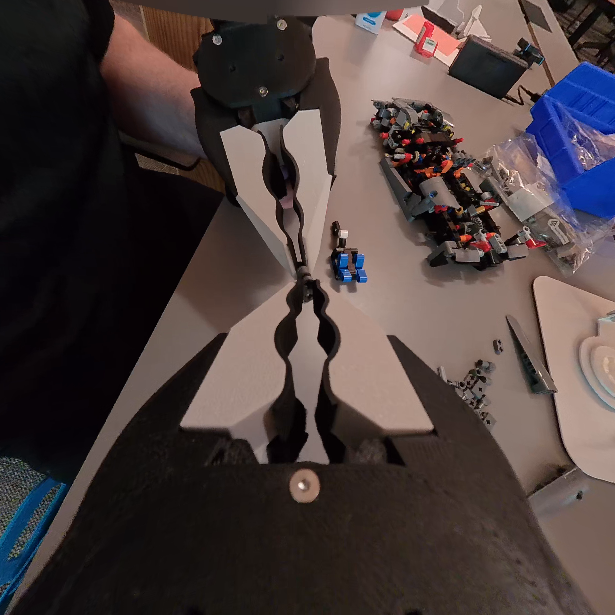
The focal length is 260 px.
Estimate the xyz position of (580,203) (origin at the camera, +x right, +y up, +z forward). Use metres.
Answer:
(0.440, 0.167, 0.415)

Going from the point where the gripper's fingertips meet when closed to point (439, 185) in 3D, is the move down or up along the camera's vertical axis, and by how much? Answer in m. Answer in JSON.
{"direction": "up", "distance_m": 0.119}

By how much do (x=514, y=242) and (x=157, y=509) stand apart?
0.382 meters

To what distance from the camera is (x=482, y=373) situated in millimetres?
252

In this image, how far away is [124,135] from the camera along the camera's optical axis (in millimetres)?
352

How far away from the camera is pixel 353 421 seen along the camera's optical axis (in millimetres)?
67

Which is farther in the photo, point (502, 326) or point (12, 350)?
point (502, 326)

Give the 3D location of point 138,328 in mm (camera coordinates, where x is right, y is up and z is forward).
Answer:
(-160, -20, 245)

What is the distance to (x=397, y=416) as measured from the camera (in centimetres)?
6.6

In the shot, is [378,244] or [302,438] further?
[378,244]

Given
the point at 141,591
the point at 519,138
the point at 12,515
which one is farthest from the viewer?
the point at 12,515

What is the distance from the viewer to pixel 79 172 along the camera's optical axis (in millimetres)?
175

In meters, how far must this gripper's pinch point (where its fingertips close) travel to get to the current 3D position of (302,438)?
0.122

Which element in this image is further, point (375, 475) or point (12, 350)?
point (12, 350)

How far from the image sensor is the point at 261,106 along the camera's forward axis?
0.163 metres

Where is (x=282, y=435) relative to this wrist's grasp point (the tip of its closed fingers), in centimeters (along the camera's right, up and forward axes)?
(-1.9, -11.0, 3.9)

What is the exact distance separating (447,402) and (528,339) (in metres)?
0.301

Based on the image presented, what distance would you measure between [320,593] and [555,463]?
0.325 m

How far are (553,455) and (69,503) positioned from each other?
38.3 centimetres

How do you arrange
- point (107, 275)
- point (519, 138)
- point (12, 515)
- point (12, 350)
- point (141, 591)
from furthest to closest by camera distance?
point (12, 515) → point (519, 138) → point (107, 275) → point (12, 350) → point (141, 591)

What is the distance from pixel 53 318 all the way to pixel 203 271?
4.08 inches

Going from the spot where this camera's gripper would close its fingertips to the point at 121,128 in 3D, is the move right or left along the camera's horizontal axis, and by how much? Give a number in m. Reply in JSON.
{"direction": "left", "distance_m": 0.208}

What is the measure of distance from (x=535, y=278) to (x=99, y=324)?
1.597 feet

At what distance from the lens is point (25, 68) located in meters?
0.136

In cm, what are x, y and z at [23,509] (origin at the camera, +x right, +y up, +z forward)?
(-48.4, -34.4, 44.0)

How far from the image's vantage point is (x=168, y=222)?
26.8 centimetres

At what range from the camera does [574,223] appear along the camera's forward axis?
364 millimetres
